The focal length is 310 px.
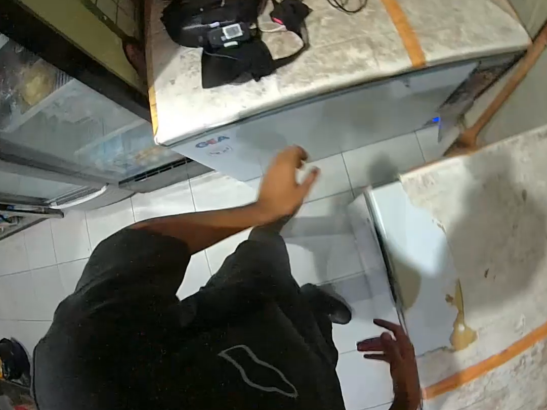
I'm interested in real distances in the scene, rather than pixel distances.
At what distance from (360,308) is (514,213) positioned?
1050 millimetres

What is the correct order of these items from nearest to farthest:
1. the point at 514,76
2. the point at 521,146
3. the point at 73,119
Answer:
the point at 521,146 → the point at 514,76 → the point at 73,119

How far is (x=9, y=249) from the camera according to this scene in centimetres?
190.6

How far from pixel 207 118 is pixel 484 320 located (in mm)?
846

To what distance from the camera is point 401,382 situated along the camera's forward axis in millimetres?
446

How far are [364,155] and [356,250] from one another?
468 mm

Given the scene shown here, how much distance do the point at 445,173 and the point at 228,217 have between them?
0.482 m

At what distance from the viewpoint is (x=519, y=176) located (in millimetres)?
577

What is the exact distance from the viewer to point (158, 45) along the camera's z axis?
74.2 centimetres

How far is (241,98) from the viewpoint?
2.312 feet

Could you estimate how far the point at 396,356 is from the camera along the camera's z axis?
0.473 metres

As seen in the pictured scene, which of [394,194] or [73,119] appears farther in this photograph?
[73,119]

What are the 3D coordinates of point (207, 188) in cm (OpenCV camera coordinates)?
(-33.6, -8.0, 156.0)

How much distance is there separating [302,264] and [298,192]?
3.214 ft

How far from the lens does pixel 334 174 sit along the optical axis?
58.08 inches

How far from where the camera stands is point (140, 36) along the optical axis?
77.0cm

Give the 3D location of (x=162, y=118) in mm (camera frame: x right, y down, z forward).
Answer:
(-288, -218, 742)

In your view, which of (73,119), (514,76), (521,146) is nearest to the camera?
(521,146)

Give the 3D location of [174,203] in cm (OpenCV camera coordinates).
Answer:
(-51.5, -0.2, 155.5)

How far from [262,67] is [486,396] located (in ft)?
3.416

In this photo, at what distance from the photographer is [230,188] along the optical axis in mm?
1555

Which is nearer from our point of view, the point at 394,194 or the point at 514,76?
the point at 394,194
